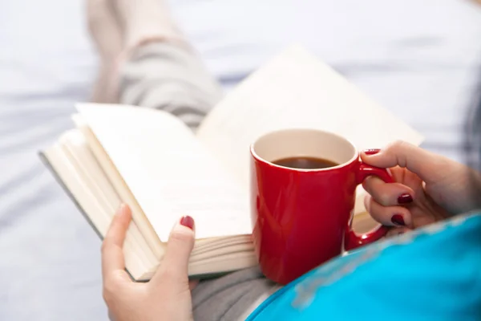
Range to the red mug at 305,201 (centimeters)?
56.5
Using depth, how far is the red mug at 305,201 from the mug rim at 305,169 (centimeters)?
2.5
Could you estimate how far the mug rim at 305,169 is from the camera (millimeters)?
556
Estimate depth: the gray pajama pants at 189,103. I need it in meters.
0.861
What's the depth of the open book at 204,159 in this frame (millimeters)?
716
